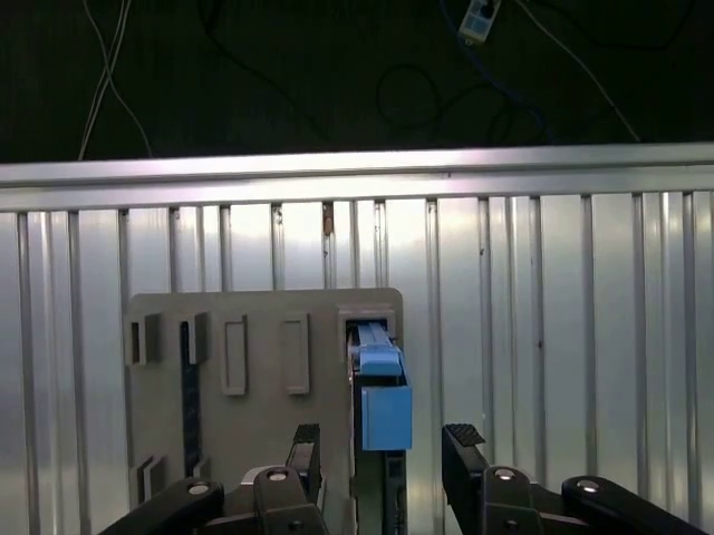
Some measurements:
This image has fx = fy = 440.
**Question:** Who's farther from the camera here, the point located at (379, 390) or the point located at (258, 323)?
**Answer:** point located at (258, 323)

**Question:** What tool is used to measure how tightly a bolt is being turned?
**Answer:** A torque wrench

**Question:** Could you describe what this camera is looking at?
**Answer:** Two black gripper fingers reach in from the bottom toward a grey plate with slots and raised parts, where a bright blue piece sits near the right edge. The plate rests on a ridged, silvery surface. Beyond that surface is a dark area with a few loose cables.

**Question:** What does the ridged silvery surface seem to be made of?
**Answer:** Metal, possibly aluminium

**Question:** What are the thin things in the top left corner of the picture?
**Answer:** Cables or wires

**Question:** Could you estimate how much farther the surface at (497, 79) is from the camera than the surface at (468, 159), in inches? Number only.
**Answer:** 32.6

